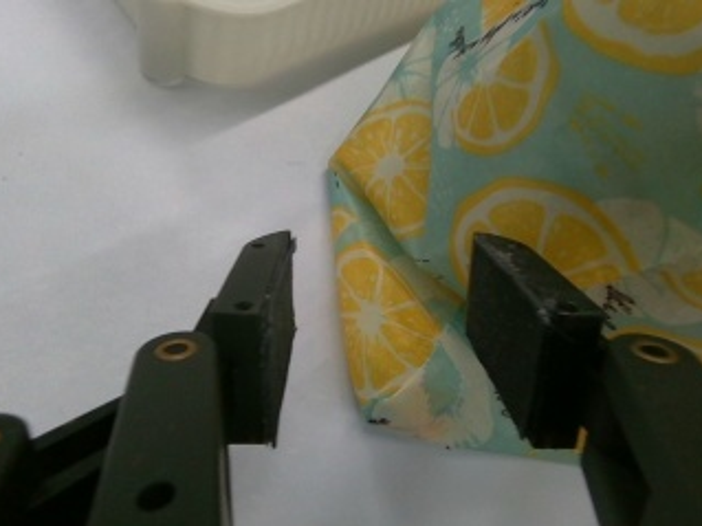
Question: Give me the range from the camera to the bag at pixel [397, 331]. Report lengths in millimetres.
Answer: 137 millimetres

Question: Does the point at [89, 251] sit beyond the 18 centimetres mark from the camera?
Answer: No

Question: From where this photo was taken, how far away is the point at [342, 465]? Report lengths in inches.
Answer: 5.4 inches

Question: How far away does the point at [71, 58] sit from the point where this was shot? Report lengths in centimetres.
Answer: 16.1 centimetres

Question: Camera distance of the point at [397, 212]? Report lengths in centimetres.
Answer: 14.9 centimetres

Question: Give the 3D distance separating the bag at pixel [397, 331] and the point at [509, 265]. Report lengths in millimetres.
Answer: 56 millimetres

